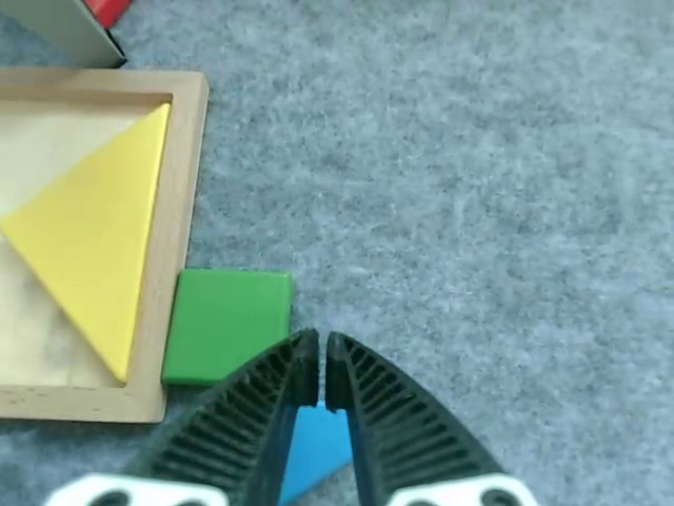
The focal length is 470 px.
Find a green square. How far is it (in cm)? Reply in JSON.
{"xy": [226, 326], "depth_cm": 14.4}
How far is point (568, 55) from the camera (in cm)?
18.4
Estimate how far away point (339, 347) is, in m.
0.12
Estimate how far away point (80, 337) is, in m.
0.15
